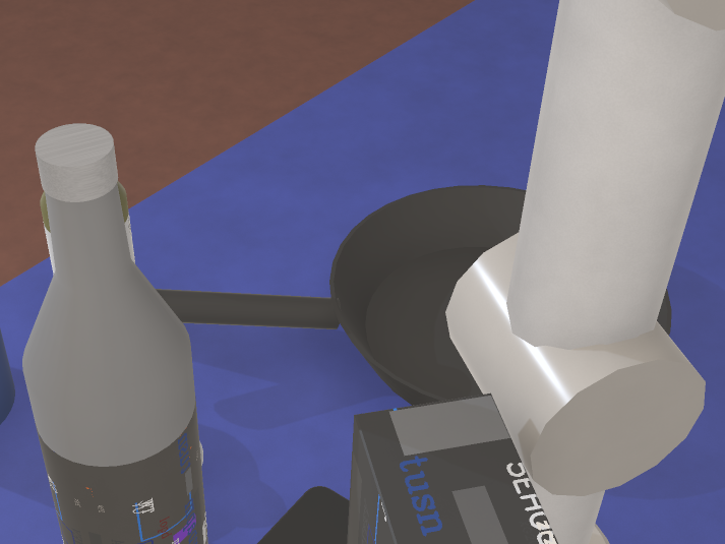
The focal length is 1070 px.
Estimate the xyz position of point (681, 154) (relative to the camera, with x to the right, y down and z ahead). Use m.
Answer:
(0.114, -0.042, 0.381)

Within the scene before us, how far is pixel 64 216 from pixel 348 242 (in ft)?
1.234

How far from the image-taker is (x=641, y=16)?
34.5cm

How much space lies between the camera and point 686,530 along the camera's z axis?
2.157ft

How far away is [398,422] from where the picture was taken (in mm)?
431

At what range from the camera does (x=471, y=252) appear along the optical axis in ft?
2.770

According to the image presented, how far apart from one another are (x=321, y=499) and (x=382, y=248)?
22.9 centimetres

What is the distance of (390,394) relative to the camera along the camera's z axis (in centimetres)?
73.2

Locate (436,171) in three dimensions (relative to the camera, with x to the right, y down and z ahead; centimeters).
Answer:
(6.5, -8.8, 93.3)

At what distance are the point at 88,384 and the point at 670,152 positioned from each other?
0.258 meters

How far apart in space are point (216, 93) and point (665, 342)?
2349mm

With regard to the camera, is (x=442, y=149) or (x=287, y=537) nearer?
(x=287, y=537)

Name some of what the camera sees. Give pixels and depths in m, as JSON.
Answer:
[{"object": "bottle", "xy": [111, 377], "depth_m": 0.461}]

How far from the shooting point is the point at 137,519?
51.8 centimetres

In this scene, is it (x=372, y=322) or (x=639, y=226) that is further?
(x=372, y=322)

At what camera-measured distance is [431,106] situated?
101.3cm

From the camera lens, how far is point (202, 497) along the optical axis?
1.850ft
